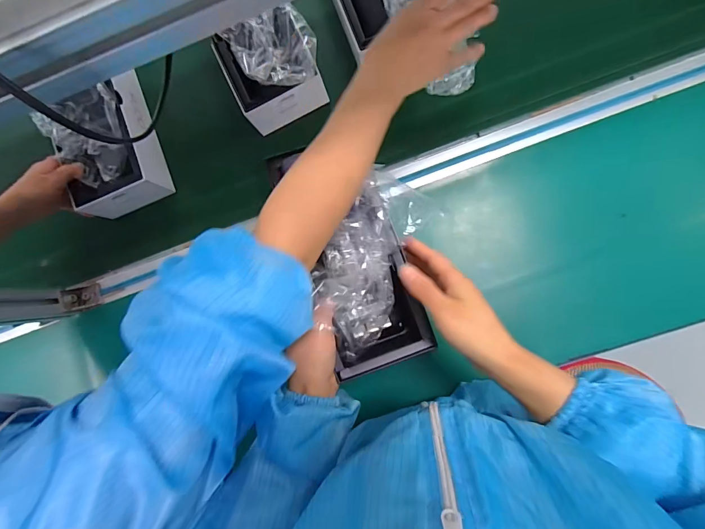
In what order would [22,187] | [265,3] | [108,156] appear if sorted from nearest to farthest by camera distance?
1. [265,3]
2. [22,187]
3. [108,156]

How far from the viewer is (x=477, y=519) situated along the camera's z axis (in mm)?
197

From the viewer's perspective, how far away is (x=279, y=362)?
31.2cm

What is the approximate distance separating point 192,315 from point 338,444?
19.3 cm

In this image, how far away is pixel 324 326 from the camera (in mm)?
355

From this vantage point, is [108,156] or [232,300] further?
[108,156]

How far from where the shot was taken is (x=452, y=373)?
530mm

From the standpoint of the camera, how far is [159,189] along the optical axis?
1.856 feet

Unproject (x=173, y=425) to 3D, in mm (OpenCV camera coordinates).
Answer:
(-117, 105, 243)

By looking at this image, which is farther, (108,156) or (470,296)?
(108,156)

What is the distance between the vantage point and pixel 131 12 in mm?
184

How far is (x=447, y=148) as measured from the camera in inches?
21.77

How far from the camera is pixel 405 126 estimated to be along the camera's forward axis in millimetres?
557

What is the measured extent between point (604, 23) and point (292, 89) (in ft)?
1.40

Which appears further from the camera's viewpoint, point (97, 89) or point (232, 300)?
point (97, 89)

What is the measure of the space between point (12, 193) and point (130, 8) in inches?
17.50

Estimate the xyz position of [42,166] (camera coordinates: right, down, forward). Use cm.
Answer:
(-42.6, -13.5, 51.1)

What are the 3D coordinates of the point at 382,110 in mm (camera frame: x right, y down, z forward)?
(29, -148, 357)

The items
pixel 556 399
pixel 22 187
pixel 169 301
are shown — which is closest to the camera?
pixel 169 301

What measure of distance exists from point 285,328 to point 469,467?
15.9cm

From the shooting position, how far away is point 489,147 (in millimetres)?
543

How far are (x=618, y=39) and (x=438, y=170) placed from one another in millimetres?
292

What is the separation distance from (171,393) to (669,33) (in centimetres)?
72.8
